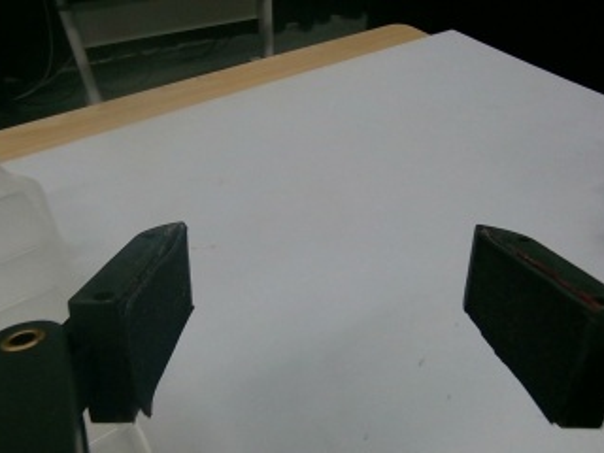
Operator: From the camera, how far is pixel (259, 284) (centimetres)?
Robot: 26.5cm
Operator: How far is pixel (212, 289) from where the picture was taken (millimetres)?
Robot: 260mm
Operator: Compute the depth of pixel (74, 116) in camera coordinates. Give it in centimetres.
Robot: 42.3cm
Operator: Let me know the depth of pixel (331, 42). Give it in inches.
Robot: 22.3in
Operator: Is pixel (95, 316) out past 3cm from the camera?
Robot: Yes
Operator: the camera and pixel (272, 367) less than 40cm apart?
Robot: Yes
